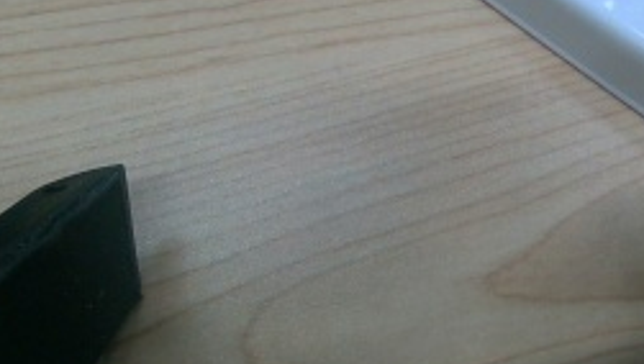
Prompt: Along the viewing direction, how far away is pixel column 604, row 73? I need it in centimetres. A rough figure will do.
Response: 11 centimetres

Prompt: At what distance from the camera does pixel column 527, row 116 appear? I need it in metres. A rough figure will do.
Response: 0.11 metres

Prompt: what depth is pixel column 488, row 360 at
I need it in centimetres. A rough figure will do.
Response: 9 centimetres

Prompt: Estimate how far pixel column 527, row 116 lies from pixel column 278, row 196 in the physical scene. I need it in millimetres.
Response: 53 millimetres

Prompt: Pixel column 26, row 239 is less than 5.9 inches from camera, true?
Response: yep

